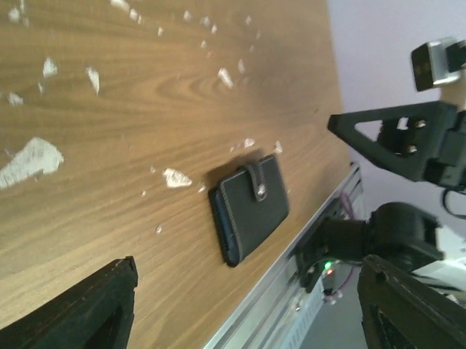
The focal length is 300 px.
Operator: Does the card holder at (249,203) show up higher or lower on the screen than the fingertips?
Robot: Higher.
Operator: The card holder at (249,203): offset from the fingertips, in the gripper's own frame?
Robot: Right 0.4 cm, down 7.6 cm, forward 16.4 cm.
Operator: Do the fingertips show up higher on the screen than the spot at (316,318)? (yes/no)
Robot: Yes.
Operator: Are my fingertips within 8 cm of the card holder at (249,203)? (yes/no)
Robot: No.
